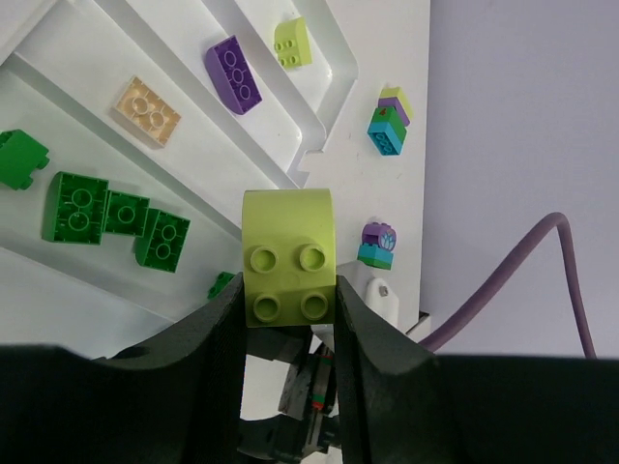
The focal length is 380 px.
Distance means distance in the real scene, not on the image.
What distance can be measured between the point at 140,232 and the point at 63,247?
0.054 m

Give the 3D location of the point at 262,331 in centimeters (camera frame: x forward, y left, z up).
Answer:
(28.3, 3.4, -7.2)

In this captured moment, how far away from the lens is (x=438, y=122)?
0.789 m

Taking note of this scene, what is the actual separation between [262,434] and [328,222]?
0.144 meters

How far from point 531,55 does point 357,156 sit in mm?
388

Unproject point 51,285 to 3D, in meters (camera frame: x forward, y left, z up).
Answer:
(0.270, 0.185, -0.037)

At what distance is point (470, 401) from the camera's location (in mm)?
36

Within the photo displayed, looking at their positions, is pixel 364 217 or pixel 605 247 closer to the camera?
pixel 364 217

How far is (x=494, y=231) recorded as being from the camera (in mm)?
764

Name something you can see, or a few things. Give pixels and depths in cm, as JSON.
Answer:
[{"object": "yellow-green lego", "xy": [288, 269], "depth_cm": 13.1}]

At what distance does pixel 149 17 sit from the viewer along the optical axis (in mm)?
302

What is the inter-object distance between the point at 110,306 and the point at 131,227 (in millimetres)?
69

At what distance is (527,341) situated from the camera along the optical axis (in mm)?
764

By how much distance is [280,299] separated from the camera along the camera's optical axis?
0.433 ft

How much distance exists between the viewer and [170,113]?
12.01 inches

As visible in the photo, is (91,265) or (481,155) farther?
(481,155)

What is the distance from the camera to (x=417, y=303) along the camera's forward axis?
0.838 m

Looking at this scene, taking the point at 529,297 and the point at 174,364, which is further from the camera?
the point at 529,297
